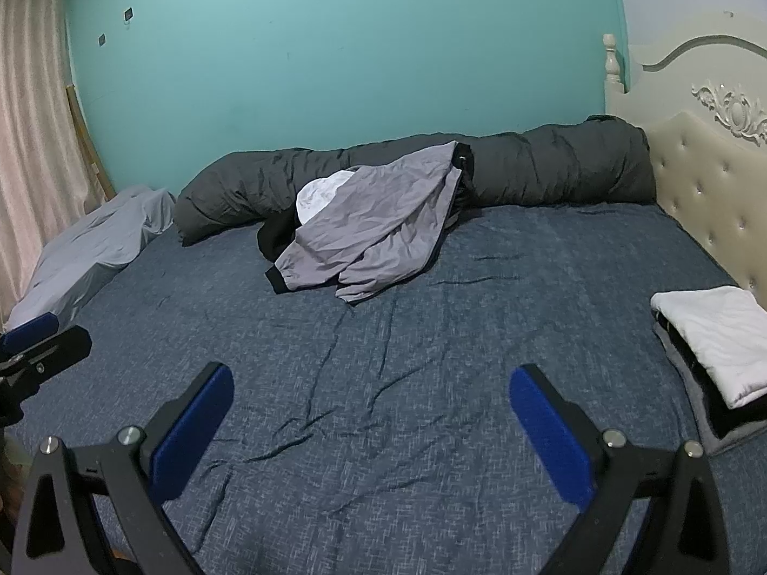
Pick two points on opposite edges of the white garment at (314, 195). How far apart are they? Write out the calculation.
Physical span ≈ 18.0 cm
Edge pixels: (297, 213), (340, 170)
Apparent span = √((340 − 297)² + (213 − 170)²) = 61 px
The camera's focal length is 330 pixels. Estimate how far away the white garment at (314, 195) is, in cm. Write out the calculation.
Depth = focal length × physical span ÷ apparent span = 330 × 18.0 ÷ 61 = 97.4 cm
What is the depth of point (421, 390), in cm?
52.2
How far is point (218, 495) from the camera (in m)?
0.39
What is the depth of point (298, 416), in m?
0.51
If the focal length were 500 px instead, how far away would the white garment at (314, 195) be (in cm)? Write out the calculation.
Depth = focal length × physical span ÷ apparent span = 500 × 18.0 ÷ 61 = 147.5 cm
